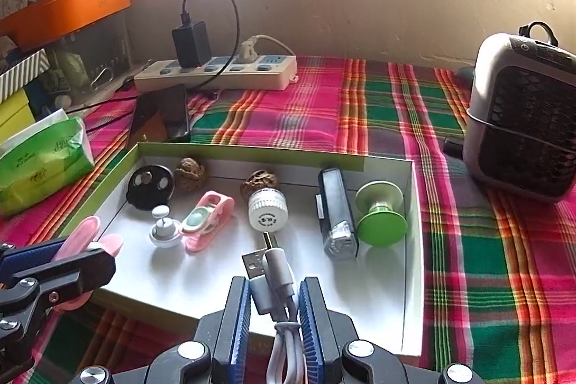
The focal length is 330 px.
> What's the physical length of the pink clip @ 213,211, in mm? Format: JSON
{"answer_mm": 48}
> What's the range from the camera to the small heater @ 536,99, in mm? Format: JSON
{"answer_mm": 171}
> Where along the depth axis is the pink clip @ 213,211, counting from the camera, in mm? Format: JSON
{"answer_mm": 228}
